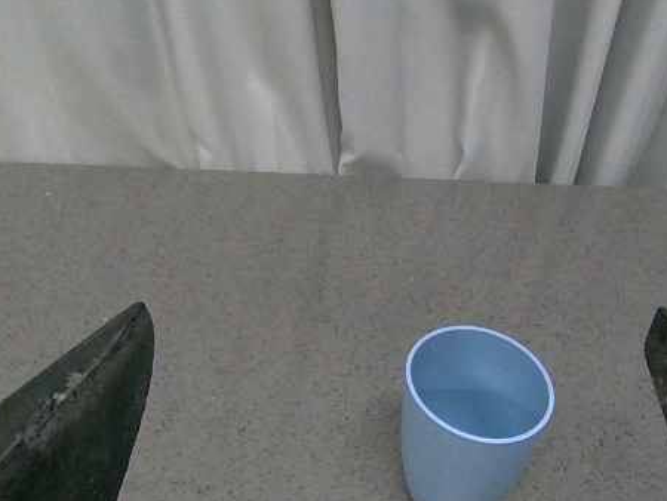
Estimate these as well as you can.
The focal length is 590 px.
Q1. Depth of pixel x=521, y=411 from the viewer? Measure in centimetres. Reply in plain English.
A1. Maybe 34.7 centimetres.

Q2. Depth of pixel x=21, y=120 from the viewer? Measure in centimetres. Reply in plain English.
A2. Maybe 64.8 centimetres.

Q3. Depth of pixel x=547, y=200 from the viewer? Measure in centimetres. Reply in plain English.
A3. Maybe 68.0 centimetres.

Q4. Depth of pixel x=415, y=194 from the viewer? Measure in centimetres. Reply in plain English.
A4. Maybe 67.8 centimetres.

Q5. Depth of pixel x=263, y=171 from the viewer? Measure in centimetres. Reply in plain English.
A5. Maybe 69.6 centimetres.

Q6. Depth of pixel x=598, y=193 from the viewer? Measure in centimetres. Reply in plain English.
A6. Maybe 70.1 centimetres.

